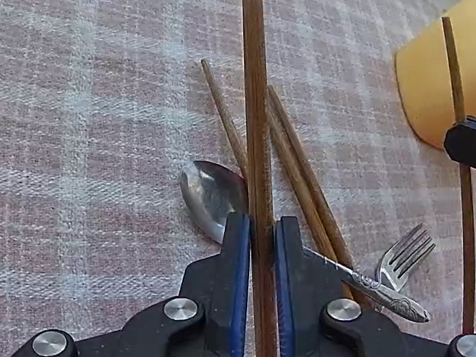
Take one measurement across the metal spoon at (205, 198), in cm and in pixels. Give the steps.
Real size ≈ 3.1 cm
Edge pixels: (191, 217), (229, 168)
Size in pixels = √((229 - 191)² + (217 - 168)²) = 62 px
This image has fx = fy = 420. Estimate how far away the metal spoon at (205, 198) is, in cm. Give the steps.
Depth = focal length · real size / size in pixels = 420 · 3.1 / 62 = 21.0 cm
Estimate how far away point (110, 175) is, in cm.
17.7
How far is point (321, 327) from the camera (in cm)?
7.4
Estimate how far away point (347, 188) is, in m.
0.26
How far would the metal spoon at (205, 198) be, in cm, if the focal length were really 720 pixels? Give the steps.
Depth = focal length · real size / size in pixels = 720 · 3.1 / 62 = 36.0 cm
